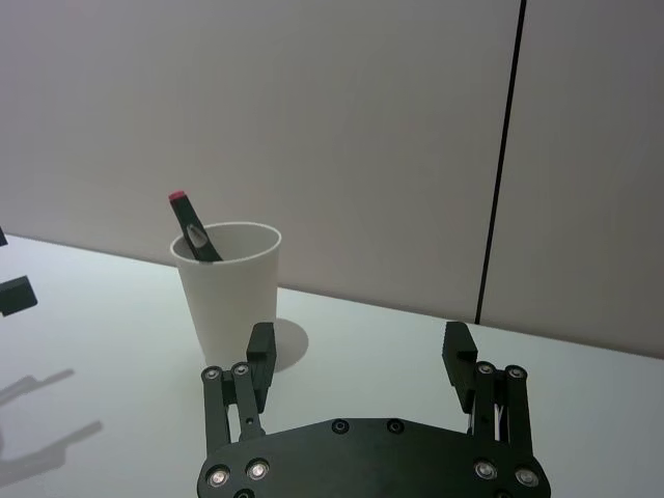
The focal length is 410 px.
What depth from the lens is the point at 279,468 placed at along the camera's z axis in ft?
0.367

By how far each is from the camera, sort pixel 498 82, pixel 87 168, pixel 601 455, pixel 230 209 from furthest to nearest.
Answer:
pixel 87 168, pixel 230 209, pixel 498 82, pixel 601 455

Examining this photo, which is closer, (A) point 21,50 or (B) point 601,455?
(B) point 601,455

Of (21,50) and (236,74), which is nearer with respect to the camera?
(236,74)

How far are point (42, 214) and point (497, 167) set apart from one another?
64.2cm

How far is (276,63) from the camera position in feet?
1.312

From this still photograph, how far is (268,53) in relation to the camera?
39.8cm

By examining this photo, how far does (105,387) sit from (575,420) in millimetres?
375

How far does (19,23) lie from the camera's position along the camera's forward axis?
0.490 metres

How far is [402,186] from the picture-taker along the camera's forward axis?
0.401m

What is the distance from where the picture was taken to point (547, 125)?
1.102 ft

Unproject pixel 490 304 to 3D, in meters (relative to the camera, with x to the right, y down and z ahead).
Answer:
(0.159, 0.057, 0.415)

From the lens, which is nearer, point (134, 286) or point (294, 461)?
point (294, 461)

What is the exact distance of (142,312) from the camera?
444 mm

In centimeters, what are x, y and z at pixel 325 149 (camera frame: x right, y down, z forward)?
(-0.9, -10.1, 41.5)

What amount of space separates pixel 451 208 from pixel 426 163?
49 millimetres

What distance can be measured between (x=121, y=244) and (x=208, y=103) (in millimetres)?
262

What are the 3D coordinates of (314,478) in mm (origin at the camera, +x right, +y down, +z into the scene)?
(-5, 62, 109)

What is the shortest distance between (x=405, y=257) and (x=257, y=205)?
178mm

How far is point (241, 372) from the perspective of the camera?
0.491ft

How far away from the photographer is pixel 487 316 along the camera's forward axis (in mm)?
421

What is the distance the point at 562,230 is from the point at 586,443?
0.174 metres

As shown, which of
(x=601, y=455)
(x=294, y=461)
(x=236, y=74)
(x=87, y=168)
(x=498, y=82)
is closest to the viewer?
(x=294, y=461)
